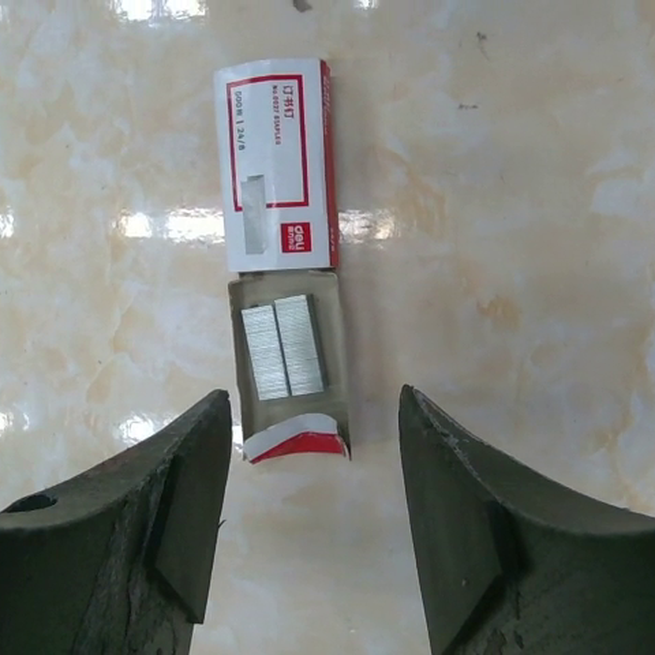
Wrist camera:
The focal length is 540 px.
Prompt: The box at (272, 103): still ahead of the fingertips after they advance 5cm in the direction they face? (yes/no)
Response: yes

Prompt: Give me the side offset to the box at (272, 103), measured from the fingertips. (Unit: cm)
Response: left 1.5cm

